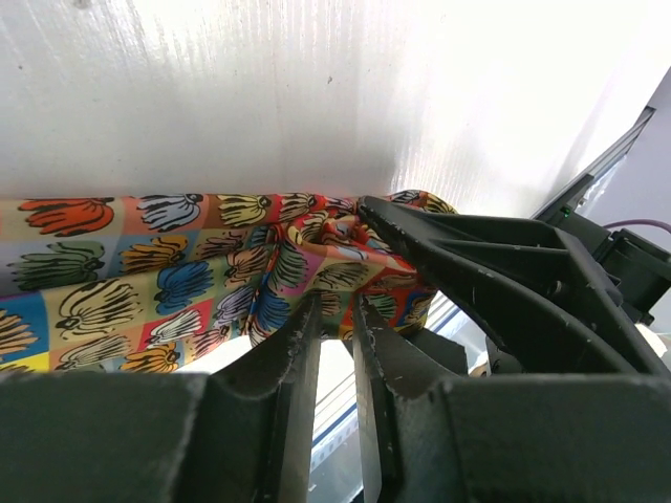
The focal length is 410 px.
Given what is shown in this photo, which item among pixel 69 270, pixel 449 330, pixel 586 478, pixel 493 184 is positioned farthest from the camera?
pixel 449 330

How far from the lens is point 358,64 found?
13.1 cm

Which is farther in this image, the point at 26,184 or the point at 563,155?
the point at 563,155

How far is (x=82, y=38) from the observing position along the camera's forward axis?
7.6cm

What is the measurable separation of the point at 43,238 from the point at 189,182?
0.122ft

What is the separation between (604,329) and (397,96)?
104 mm

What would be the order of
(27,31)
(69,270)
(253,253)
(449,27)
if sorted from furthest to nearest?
(449,27) → (253,253) → (69,270) → (27,31)

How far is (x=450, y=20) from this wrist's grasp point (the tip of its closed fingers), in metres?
0.110

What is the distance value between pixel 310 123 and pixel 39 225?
0.079 metres

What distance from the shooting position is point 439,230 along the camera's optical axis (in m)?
0.148

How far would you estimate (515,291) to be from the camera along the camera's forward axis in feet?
0.392

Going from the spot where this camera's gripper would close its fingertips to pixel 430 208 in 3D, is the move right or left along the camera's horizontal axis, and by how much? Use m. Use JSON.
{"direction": "right", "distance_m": 0.040}

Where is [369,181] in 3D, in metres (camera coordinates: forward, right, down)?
(0.175, 0.013, -0.028)

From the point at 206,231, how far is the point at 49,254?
3.5 cm

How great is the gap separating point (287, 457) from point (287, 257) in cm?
7.2

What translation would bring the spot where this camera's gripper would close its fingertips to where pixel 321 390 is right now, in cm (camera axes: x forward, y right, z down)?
(12.7, -1.1, 7.8)

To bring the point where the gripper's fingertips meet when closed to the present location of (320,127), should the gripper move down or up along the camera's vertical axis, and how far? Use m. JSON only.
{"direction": "up", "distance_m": 0.057}

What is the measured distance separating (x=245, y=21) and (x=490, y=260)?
0.102 metres

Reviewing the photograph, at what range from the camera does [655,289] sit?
40.5cm

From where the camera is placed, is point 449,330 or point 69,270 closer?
point 69,270

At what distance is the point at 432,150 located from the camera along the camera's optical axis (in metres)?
0.199

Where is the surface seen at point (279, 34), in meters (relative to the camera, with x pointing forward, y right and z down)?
(0.105, -0.015, -0.055)

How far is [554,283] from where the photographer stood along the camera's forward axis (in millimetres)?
143

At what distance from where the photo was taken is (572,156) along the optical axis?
41.8cm

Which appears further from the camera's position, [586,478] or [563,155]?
[563,155]

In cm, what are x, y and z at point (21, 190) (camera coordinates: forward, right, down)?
(8.3, -6.5, -1.2)

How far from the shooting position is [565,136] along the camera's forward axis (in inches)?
14.02
